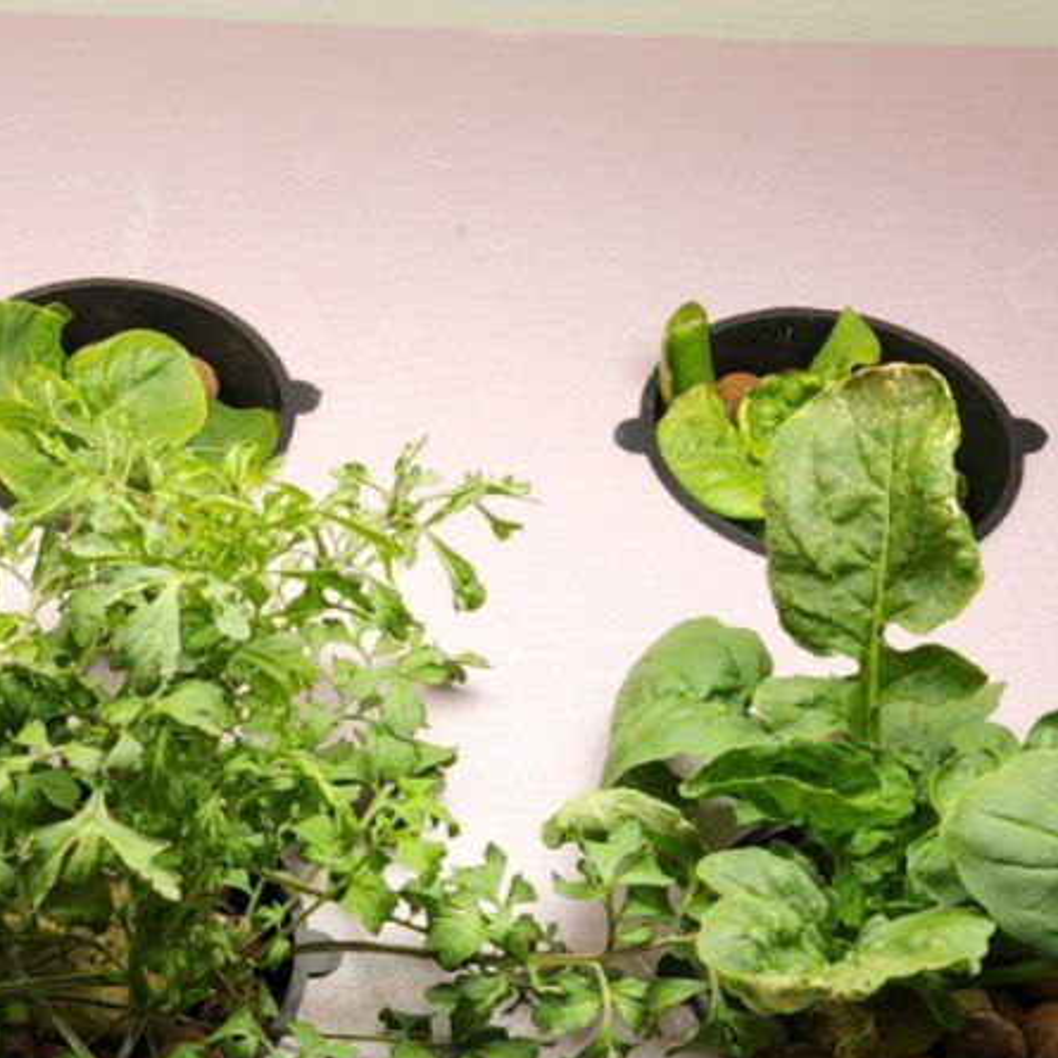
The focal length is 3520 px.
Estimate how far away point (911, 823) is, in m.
0.701
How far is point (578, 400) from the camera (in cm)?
84.2
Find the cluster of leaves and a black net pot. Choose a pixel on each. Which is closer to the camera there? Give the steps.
Cluster of leaves: at (146, 892), depth: about 67.3 cm
Black net pot: at (899, 345), depth: about 85.3 cm
Compare the depths: 67.3 < 85.3
Closer to the camera: cluster of leaves
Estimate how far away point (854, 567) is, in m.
0.709
